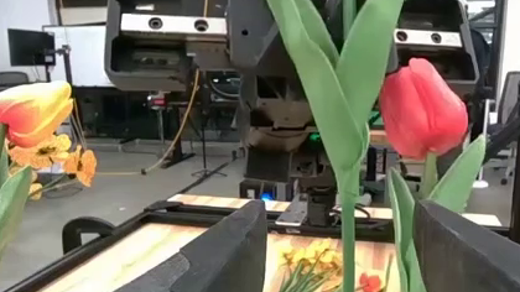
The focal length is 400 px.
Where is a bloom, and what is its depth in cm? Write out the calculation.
Location: (31, 108)
Opposite edges: (24, 86), (35, 145)
Apparent span = √((35 - 24)² + (145 - 86)²) = 60 px
Physical span ≈ 3.4 cm
Distance = focal length · physical span / apparent span = 400 · 3.4 / 60 = 22.7 cm
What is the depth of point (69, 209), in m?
3.34
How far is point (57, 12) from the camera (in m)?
4.93
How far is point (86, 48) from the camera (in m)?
5.04
